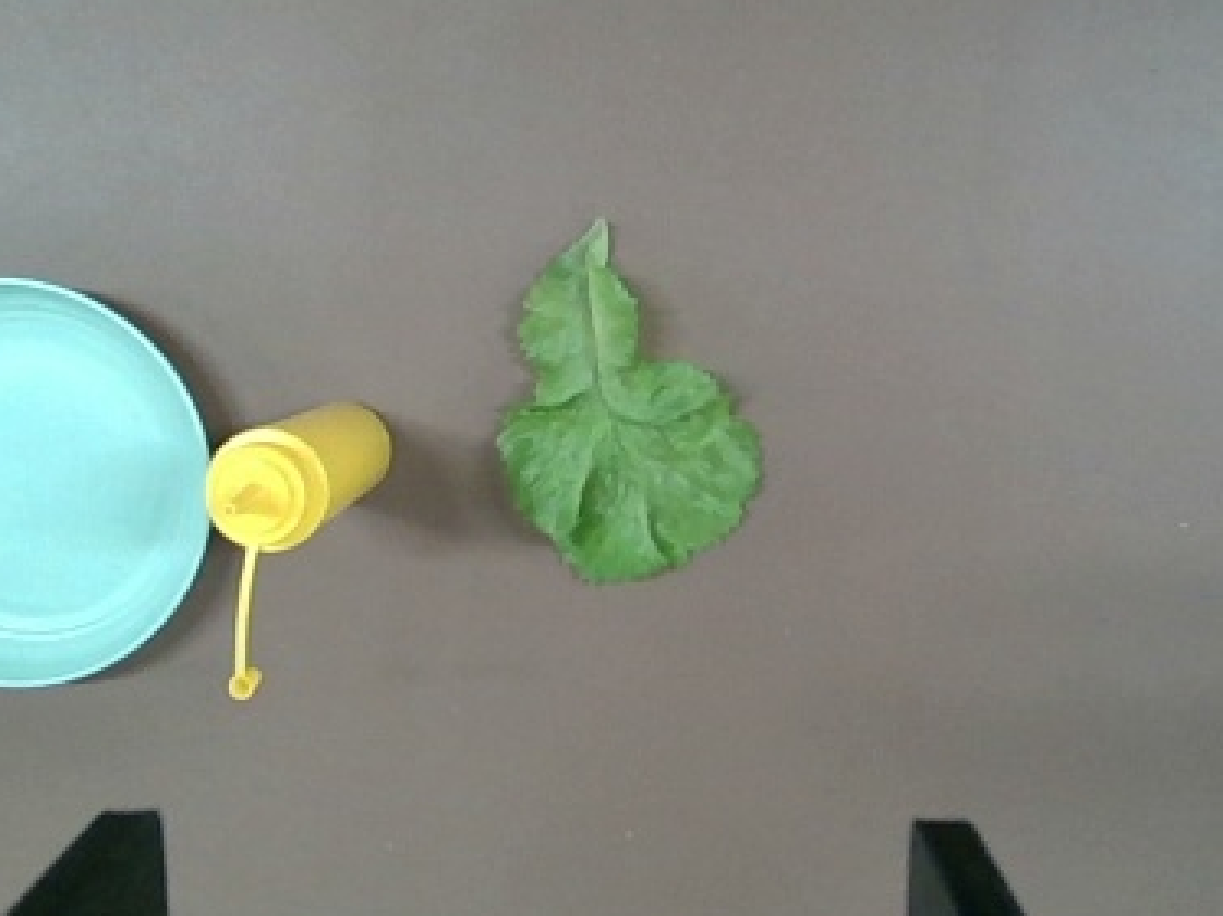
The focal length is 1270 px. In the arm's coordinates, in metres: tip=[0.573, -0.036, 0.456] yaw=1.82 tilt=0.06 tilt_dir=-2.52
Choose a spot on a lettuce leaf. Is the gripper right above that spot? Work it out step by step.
Lettuce leaf: at (636, 466)
Spot straight below the gripper: (623, 459)
Gap right in the image ≈ 0.005 m
Gap up in the image ≈ -0.003 m
Image right, in the arm's axes = (cos(yaw), sin(yaw)) = (cos(1.82), sin(1.82)) = (-0.247, 0.969)
Image up, in the arm's axes = (-sin(yaw), cos(yaw)) = (-0.969, -0.247)
Move = gap right * image right + gap up * image up = 0.005 * (-0.247, 0.969) + (-0.003) * (-0.969, -0.247) = (0.002, 0.006) m
New position = tip + move = (0.573, -0.036) + (0.002, 0.006) = (0.575, -0.030) m
Distance to move = sqrt(0.002^2 + 0.006^2) = 0.006 m
Lined up (within 0.02 m)? 0.006 < 0.02, so yes
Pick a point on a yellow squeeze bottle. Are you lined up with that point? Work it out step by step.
Yellow squeeze bottle: at (279, 479)
Spot straight below the gripper: (623, 459)
Gap right in the image ≈ -0.124 m
Gap up in the image ≈ 0.010 m
Image right, in the arm's axes = (cos(yaw), sin(yaw)) = (cos(1.82), sin(1.82)) = (-0.247, 0.969)
Image up, in the arm's axes = (-sin(yaw), cos(yaw)) = (-0.969, -0.247)
Move = gap right * image right + gap up * image up = -0.124 * (-0.247, 0.969) + 0.010 * (-0.969, -0.247) = (0.021, -0.123) m
New position = tip + move = (0.573, -0.036) + (0.021, -0.123) = (0.594, -0.159) m
Distance to move = sqrt(0.021^2 + (-0.123)^2) = 0.125 m
Lined up (within 0.02 m)? 0.125 >= 0.02, so no
